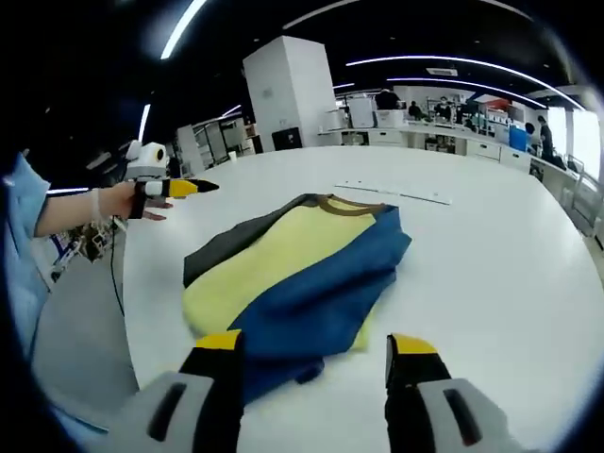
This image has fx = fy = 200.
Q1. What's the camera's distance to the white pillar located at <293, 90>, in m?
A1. 2.111 meters

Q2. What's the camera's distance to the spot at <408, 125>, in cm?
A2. 210.8 centimeters

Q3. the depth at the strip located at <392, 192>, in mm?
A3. 407 millimeters

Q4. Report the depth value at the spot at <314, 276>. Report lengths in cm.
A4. 19.4 centimeters

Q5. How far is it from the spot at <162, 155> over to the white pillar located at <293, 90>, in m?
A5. 2.655 meters

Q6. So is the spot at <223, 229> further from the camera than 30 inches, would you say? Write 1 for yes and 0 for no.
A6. 0

